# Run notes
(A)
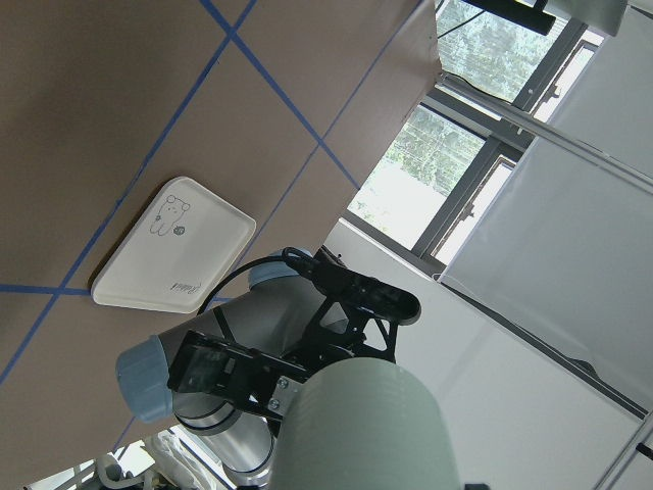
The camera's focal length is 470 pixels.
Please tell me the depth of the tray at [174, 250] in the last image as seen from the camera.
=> 76.9 cm
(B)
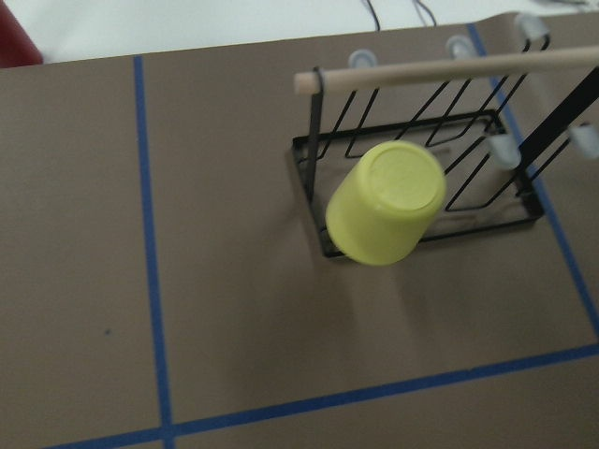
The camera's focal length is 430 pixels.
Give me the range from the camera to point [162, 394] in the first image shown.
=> 44.6 cm
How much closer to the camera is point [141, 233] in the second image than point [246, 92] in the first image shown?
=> 26.6 cm
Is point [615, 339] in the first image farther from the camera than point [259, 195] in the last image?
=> yes
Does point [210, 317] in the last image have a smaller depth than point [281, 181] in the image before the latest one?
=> yes
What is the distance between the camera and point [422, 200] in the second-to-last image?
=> 270.8 cm
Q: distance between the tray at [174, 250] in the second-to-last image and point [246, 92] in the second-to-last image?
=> 27.6 cm
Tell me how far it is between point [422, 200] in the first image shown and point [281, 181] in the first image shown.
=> 188.9 cm
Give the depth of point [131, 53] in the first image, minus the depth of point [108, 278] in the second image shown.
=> 9.1 cm
